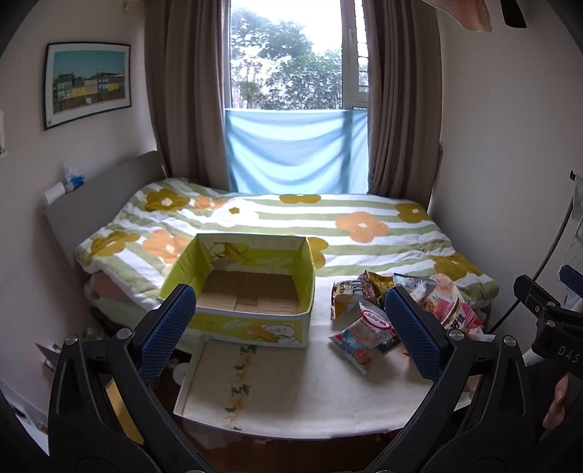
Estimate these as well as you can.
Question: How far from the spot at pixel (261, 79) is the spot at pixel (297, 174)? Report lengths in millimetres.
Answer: 802 mm

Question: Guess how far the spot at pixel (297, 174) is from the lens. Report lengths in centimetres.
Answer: 173.9 cm

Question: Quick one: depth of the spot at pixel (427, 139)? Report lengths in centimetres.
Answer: 130.0 cm

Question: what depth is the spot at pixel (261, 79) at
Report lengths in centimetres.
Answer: 143.9 cm

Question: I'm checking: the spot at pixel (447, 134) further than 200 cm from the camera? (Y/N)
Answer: N

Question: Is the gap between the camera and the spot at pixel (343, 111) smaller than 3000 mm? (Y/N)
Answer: Y

